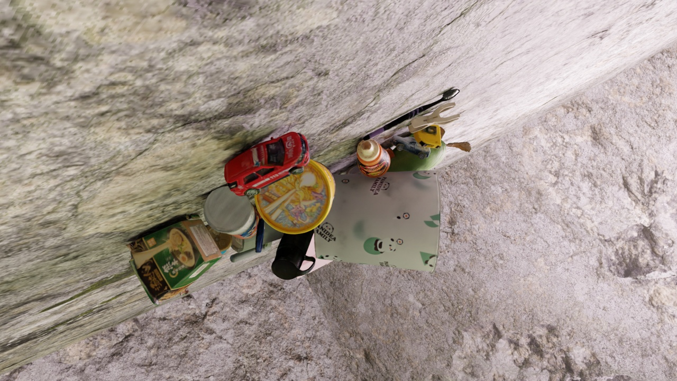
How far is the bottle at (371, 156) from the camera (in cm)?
93.9
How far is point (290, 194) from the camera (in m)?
0.72
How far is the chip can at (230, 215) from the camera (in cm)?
83.1
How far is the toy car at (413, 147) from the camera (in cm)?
101.6
